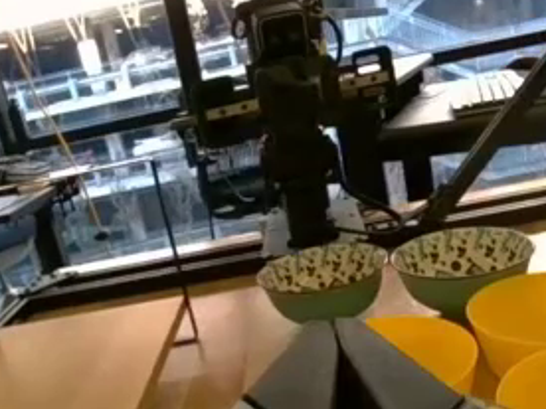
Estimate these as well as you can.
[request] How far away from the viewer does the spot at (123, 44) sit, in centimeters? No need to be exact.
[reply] 329 cm, roughly.
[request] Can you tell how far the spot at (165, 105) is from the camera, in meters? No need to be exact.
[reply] I'd say 3.35 m.
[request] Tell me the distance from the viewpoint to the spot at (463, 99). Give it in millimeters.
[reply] 1284 mm or so.
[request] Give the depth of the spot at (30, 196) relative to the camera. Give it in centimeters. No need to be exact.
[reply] Roughly 215 cm from the viewpoint.
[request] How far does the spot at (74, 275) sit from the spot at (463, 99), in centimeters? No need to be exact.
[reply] The distance is about 83 cm.
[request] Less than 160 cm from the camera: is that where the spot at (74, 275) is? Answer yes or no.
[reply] Yes
